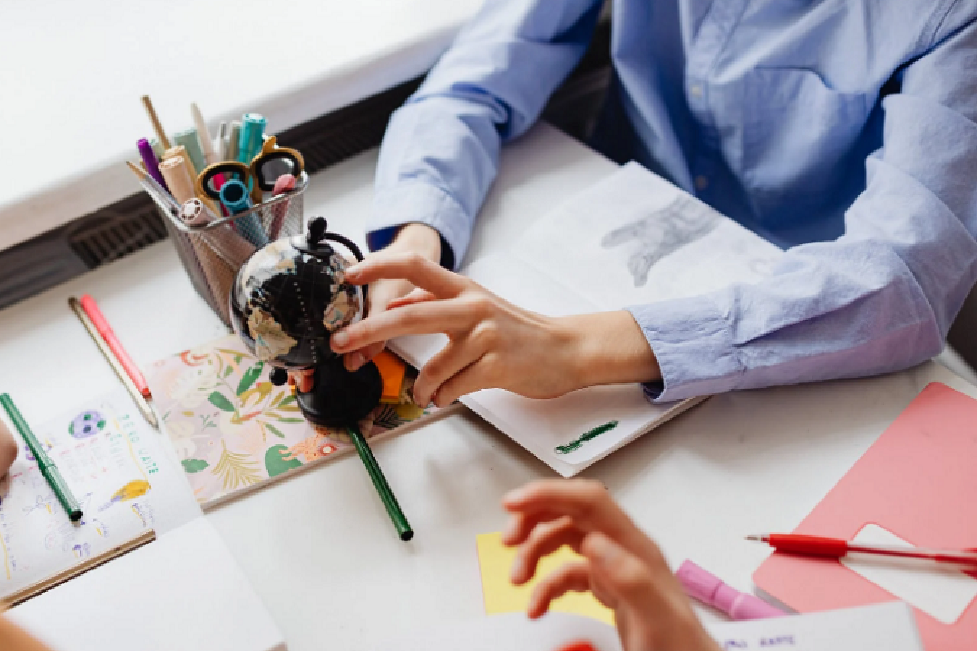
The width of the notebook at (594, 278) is 7.2in.
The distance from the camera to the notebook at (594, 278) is 22.2in.
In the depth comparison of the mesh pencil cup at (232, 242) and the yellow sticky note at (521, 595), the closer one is the yellow sticky note.
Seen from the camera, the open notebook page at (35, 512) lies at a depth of 19.2in.
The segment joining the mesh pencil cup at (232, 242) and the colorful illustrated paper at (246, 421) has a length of 4.0in.
